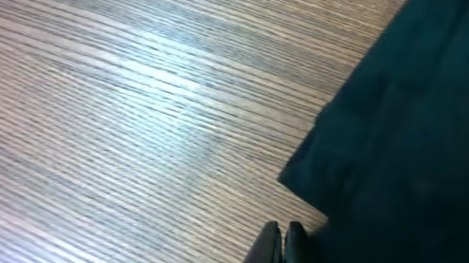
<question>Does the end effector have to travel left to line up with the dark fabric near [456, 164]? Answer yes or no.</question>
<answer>no</answer>
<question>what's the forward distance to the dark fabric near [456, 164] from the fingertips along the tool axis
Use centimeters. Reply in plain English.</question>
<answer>Ignoring sideways offset, the dark fabric near [456, 164] is ahead of the fingertips along the gripper's pointing direction by 4cm.</answer>
